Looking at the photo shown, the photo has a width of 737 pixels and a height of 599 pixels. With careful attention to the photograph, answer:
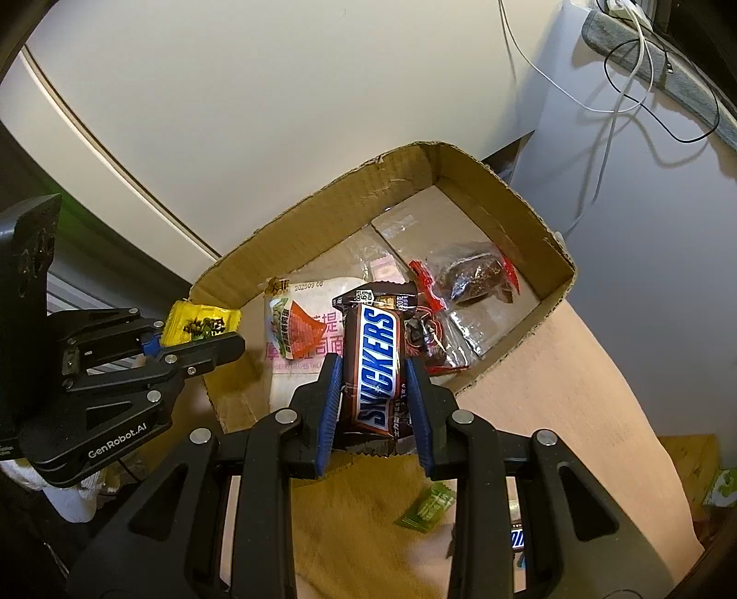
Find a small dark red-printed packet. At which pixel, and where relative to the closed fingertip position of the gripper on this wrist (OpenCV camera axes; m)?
[428,341], offset (0.037, -0.005, 0.052)

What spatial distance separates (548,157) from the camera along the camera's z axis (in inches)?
18.96

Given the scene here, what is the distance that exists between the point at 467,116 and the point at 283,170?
0.887 feet

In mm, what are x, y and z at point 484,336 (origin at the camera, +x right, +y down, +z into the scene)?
(89, 34, 206)

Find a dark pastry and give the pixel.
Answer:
(474,276)

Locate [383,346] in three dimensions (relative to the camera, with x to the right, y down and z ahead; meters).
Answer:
(0.006, 0.022, 0.114)

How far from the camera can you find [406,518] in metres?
0.16

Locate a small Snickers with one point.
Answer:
(517, 537)

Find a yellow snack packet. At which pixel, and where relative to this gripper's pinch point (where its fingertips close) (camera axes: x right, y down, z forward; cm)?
(202, 322), offset (-9.5, -2.0, 1.0)

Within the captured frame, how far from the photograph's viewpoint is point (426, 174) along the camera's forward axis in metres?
0.25

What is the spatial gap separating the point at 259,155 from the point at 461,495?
263 mm

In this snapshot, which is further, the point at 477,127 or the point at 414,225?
the point at 477,127

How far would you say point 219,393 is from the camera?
0.17 meters

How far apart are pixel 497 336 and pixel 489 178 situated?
123 millimetres

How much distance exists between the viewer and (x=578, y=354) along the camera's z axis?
18.8 centimetres

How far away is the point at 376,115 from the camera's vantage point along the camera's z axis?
25.4 cm

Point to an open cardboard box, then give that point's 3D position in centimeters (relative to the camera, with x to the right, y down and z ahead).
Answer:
(322, 193), at (-3.7, -7.7, 21.2)

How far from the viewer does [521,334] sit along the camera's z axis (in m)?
0.16

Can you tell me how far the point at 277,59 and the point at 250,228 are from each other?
0.17 m

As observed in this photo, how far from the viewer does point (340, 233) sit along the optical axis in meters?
0.25

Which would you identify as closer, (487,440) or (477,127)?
(487,440)

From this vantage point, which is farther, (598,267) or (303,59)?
(598,267)
